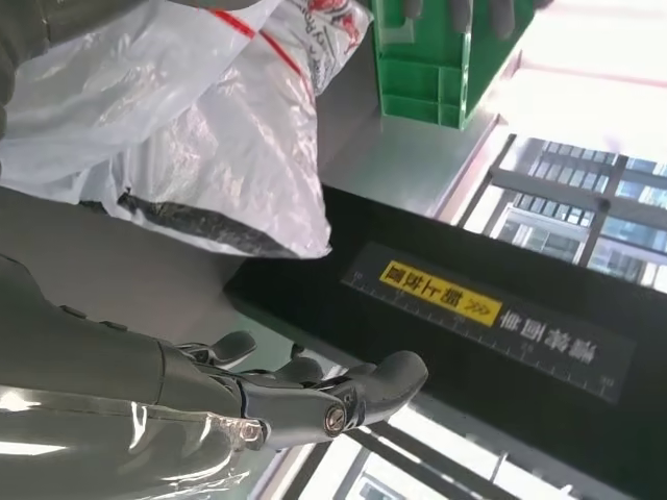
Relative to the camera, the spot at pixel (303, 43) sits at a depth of 23.1 centimeters.
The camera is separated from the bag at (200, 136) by 20.4 centimeters.
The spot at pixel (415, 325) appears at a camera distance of 30.7 centimeters.
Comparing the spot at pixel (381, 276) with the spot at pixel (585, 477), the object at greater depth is the spot at pixel (381, 276).
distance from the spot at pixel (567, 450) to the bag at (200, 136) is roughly 25.1 centimeters
